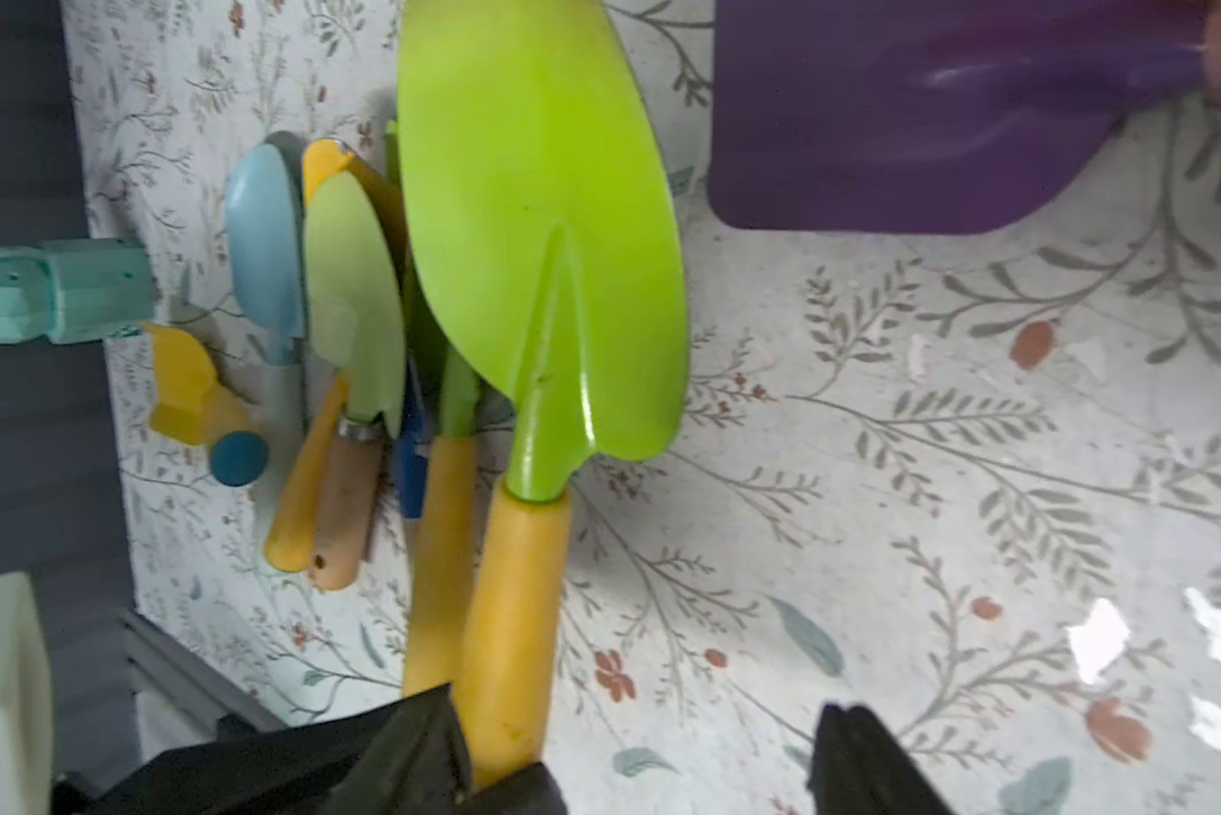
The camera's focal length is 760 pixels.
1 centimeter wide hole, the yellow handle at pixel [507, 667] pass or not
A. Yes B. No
B

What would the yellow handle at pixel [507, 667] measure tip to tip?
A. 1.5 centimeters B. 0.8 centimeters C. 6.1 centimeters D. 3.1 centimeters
C

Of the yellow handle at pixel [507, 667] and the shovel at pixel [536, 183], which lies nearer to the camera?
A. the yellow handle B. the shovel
B

